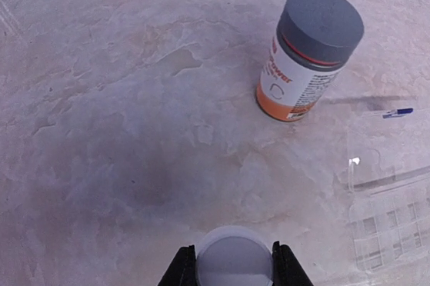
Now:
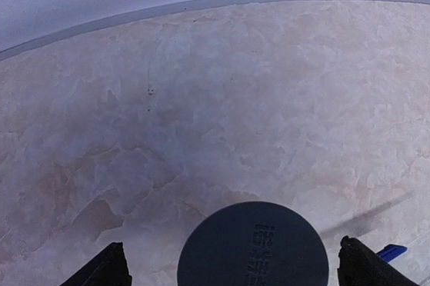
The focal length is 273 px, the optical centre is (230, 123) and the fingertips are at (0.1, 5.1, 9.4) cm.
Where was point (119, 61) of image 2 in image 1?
out of view
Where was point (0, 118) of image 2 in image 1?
out of view
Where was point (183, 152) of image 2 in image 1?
[252, 29]
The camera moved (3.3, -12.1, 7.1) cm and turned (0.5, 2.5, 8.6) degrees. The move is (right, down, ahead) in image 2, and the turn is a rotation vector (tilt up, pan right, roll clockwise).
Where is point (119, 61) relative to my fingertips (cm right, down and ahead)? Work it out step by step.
In image 1: out of view, so can't triangulate
Depth by eye ≈ 23.9 cm
Right of the camera ≈ -10.5 cm
Down from the camera ≈ -5.8 cm
From the fingertips = (right, down, depth) - fingertips = (-10.5, -5.8, 23.9) - (0.1, 5.1, 9.4) = (-10.6, -10.9, 14.5) cm
Would the fingertips close on that exact spot? no
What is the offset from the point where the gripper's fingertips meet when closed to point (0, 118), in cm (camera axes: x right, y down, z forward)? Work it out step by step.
In image 1: out of view, so can't triangulate
Depth by eye ≈ 20.7 cm
Right of the camera ≈ -23.3 cm
Down from the camera ≈ -0.5 cm
From the fingertips = (right, down, depth) - fingertips = (-23.3, -0.5, 20.7) - (0.1, 5.1, 9.4) = (-23.4, -5.6, 11.3) cm
Would the fingertips close on that exact spot? no
